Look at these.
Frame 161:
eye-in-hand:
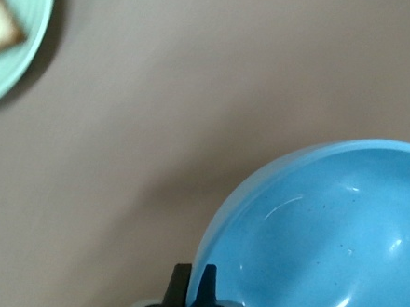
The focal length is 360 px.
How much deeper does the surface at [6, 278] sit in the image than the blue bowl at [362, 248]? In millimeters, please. Around 103 mm, I think.
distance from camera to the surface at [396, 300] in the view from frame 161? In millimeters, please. 176 mm from the camera.
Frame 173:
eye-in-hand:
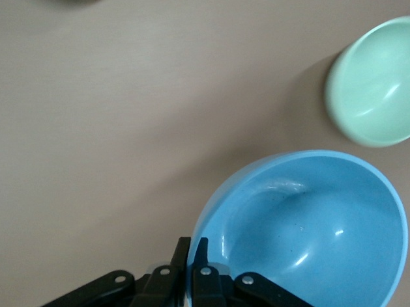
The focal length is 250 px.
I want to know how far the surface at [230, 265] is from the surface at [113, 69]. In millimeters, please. Looks like 241 mm.
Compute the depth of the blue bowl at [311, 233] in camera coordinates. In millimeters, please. It's roughly 184 mm from the lens.
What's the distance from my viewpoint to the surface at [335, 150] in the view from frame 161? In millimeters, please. Somewhere near 131 mm.
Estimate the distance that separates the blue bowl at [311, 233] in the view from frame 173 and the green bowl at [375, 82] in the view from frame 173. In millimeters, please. Straight line: 216 mm.
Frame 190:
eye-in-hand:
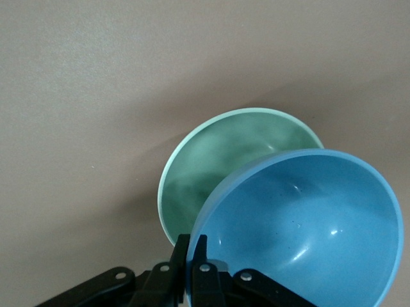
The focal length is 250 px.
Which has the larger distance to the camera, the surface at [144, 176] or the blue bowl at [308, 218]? the surface at [144, 176]
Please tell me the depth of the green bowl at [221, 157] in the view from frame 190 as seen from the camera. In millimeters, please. Around 215 mm.
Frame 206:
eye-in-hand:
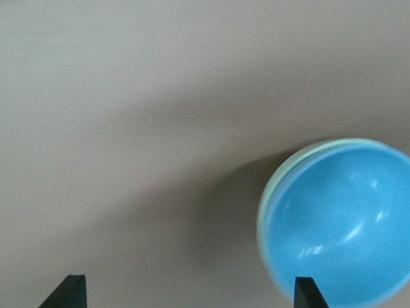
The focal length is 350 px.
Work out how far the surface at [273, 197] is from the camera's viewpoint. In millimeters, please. Approximately 270 mm.
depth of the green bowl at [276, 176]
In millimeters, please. I'd say 289 mm.
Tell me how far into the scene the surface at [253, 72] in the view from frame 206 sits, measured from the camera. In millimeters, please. Roughly 294 mm.
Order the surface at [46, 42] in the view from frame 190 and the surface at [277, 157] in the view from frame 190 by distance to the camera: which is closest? The surface at [277, 157] in the view from frame 190 is the nearer one.
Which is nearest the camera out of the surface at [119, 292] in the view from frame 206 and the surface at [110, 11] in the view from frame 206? The surface at [110, 11] in the view from frame 206 is closest.
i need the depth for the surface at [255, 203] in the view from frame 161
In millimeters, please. 171 mm.
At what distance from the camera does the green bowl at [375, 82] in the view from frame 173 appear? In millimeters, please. I'd say 292 mm.
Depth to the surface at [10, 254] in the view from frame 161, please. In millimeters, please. The depth is 279 mm.
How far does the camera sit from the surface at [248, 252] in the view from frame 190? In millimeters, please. Roughly 186 mm.
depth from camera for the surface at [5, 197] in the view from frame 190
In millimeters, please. Depth: 205 mm.
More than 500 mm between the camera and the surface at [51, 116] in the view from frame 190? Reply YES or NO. NO
